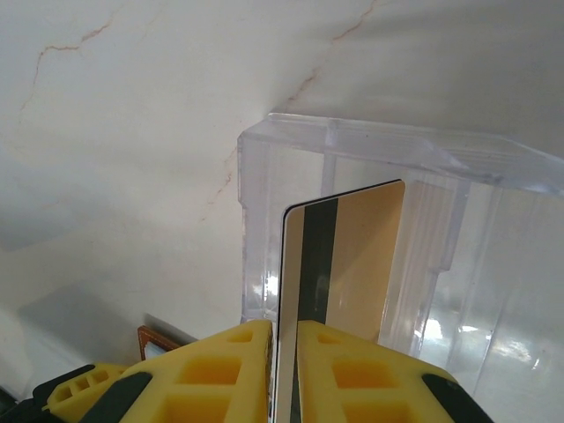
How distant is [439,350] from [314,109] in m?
0.114

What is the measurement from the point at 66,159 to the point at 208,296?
0.141 metres

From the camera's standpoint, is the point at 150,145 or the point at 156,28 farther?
the point at 150,145

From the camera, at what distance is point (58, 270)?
0.959ft

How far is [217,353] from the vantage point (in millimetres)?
71

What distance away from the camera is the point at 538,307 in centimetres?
12.3

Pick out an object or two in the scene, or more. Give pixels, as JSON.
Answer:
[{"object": "clear plastic slotted stand", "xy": [370, 145]}]

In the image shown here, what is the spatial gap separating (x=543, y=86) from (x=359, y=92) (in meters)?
0.057

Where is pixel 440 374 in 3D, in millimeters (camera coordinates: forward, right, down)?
(64, 30, 30)

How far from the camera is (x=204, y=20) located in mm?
156

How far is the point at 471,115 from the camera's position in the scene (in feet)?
0.383

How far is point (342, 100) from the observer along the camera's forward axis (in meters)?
0.136

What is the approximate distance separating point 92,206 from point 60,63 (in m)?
0.093

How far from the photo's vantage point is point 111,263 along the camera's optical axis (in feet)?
0.820

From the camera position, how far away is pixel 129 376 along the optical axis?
0.062 m

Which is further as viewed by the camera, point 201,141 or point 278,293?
point 201,141

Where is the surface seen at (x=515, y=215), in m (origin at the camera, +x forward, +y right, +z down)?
(0.118, 0.081, 0.001)

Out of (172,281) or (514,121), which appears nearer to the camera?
(514,121)
